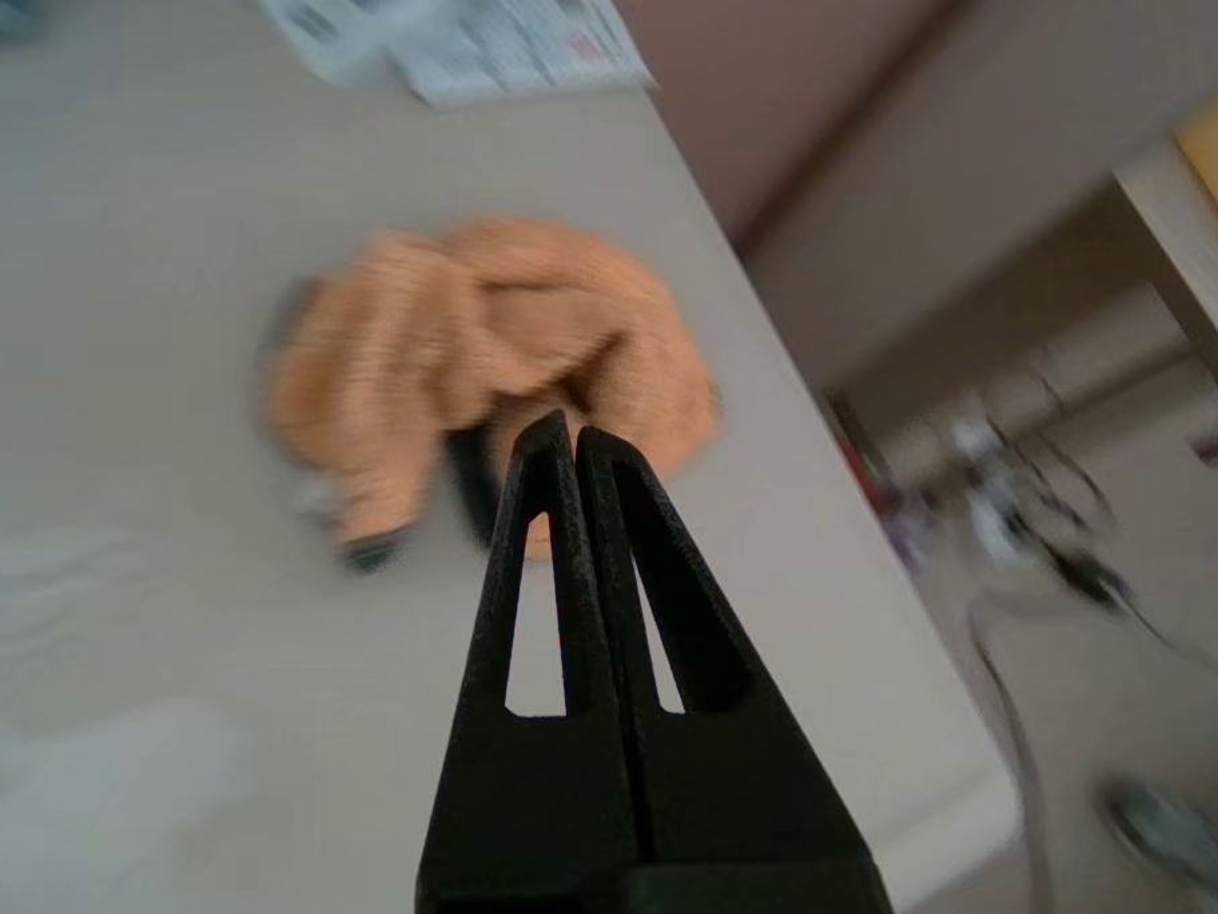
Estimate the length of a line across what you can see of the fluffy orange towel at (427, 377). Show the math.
Actual size ~ 14.9 cm
Edge pixels: (270, 416), (677, 316)
Size in pixels = sqrt((677 - 270)**2 + (416 - 316)**2) = 419 px
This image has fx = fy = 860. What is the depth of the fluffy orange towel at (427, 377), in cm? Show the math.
Depth = focal length * actual size / size in pixels = 860 * 14.9 / 419 = 30.6 cm
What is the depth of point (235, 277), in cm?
32.7
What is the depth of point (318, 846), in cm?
26.2
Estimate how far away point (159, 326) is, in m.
0.310
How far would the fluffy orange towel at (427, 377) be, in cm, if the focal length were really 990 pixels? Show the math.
Depth = focal length * actual size / size in pixels = 990 * 14.9 / 419 = 35.2 cm
